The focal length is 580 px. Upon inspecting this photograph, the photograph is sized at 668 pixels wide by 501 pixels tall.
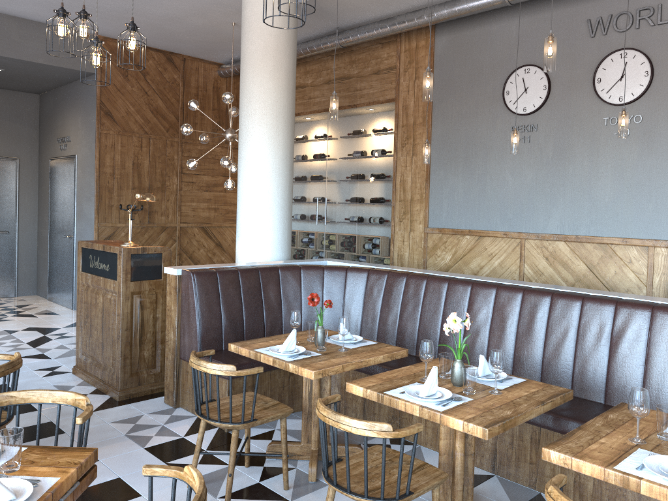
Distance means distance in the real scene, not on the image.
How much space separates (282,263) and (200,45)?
4714 millimetres

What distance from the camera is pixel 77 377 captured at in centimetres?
552

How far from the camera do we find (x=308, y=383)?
12.6 feet

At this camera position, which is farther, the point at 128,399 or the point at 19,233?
the point at 19,233

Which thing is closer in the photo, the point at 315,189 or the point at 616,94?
the point at 616,94

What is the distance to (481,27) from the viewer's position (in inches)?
271

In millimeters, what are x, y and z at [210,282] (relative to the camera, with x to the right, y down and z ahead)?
(-1007, 458, 4708)

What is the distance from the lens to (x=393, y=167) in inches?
308

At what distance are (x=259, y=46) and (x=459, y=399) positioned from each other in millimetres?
4302

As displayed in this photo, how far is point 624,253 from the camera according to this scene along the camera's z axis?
572cm

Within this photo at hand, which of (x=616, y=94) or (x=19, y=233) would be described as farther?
(x=19, y=233)

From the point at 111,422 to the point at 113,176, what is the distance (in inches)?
195

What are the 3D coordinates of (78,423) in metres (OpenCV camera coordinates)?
(-1.05, 0.81, 2.38)

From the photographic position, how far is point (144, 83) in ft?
29.0

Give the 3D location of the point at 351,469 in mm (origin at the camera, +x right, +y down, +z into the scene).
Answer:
(80, 1129, 2681)

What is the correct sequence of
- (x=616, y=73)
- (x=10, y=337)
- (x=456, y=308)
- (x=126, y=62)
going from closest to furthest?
(x=456, y=308) < (x=616, y=73) < (x=10, y=337) < (x=126, y=62)

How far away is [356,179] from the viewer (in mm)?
8404

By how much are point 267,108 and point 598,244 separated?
3653 mm

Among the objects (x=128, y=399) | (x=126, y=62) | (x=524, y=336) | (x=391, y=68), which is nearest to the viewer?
(x=524, y=336)

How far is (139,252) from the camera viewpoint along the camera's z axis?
4994 millimetres

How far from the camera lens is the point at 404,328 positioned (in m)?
4.81

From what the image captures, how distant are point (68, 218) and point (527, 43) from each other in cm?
711

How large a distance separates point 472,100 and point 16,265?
317 inches
